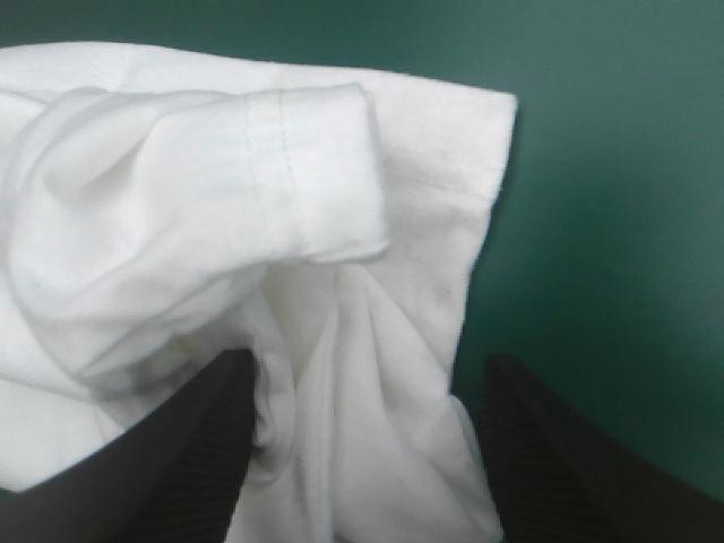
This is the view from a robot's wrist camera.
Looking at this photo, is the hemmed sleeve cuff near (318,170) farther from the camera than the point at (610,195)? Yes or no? no
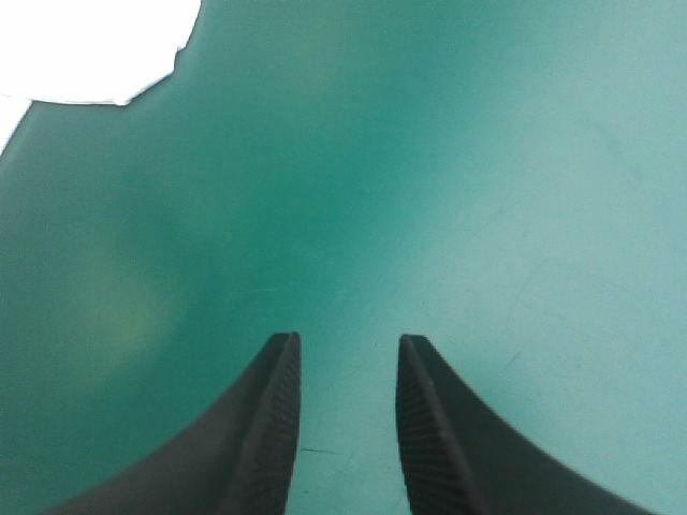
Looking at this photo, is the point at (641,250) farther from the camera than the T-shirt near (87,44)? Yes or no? no
